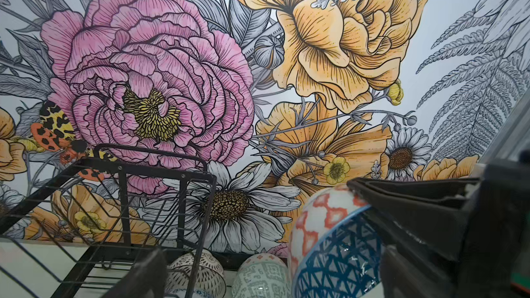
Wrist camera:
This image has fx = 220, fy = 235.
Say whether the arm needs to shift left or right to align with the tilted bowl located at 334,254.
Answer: right
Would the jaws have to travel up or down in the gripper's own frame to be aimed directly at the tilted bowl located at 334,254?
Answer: down
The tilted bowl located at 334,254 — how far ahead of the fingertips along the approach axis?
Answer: about 3.0 inches
